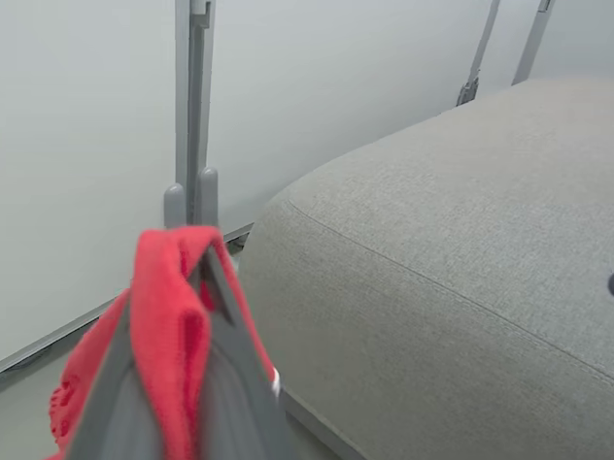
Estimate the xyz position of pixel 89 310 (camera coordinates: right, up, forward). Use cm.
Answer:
(-32.4, -12.3, 67.6)

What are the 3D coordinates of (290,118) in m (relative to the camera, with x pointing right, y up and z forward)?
(-0.031, 0.210, 0.910)

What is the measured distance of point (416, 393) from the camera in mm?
454

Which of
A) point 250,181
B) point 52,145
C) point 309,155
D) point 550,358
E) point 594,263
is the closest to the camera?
point 550,358

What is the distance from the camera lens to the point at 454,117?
76.2cm

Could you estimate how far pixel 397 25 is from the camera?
1.07m

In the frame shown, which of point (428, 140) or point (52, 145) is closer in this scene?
point (52, 145)

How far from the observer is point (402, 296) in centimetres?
45.2

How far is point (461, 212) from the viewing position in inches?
19.74

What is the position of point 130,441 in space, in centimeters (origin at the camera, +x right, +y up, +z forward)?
(-2.2, -2.7, 5.8)

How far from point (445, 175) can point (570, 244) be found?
0.467ft

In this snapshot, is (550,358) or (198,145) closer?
(550,358)

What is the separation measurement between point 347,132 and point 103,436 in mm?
1082

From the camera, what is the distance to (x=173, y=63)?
62.2 cm

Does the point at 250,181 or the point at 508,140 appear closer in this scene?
the point at 508,140

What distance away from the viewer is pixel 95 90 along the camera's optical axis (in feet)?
1.77

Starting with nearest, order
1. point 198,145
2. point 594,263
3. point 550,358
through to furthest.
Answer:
point 550,358, point 594,263, point 198,145

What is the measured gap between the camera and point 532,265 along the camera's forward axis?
0.44m

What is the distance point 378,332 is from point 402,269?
0.06m

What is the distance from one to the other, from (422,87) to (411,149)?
750mm

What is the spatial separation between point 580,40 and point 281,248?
4.108ft

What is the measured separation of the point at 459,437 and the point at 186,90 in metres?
0.53

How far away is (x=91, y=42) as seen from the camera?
1.673ft
